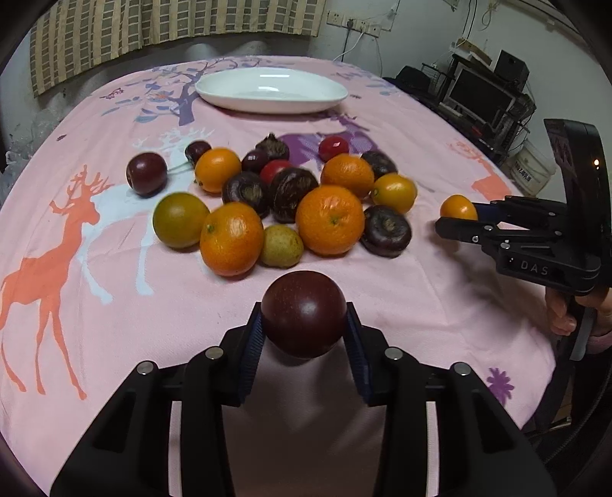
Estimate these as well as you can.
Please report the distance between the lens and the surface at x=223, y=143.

approx. 22.6 centimetres

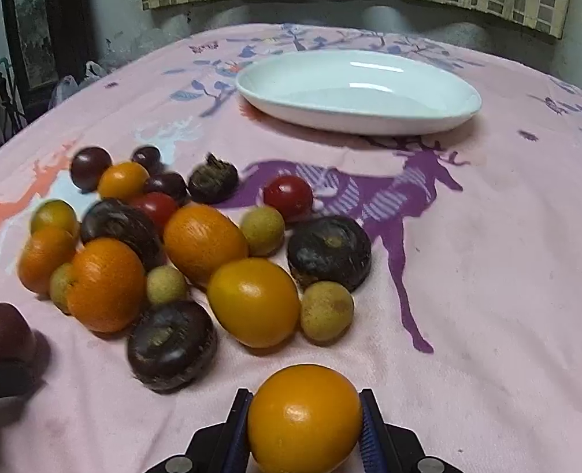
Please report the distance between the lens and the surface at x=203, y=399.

approx. 13.3 centimetres

